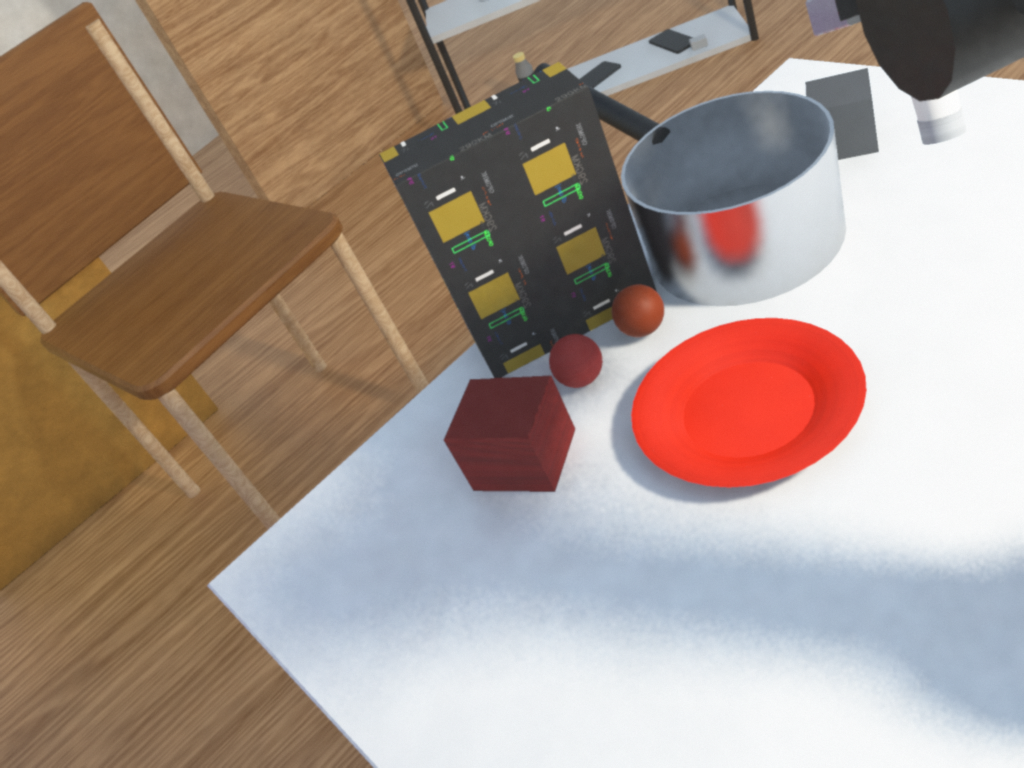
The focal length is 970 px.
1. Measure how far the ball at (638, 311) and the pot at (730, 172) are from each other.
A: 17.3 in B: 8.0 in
B
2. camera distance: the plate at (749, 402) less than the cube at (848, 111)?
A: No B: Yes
B
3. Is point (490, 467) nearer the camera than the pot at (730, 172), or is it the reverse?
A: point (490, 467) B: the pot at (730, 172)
A
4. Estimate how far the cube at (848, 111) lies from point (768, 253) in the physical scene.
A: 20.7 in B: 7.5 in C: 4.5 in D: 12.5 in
B
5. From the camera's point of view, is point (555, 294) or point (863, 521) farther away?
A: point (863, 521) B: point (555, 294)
B
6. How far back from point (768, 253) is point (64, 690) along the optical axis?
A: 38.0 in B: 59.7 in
A
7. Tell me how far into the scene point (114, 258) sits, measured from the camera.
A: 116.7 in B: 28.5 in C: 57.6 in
A
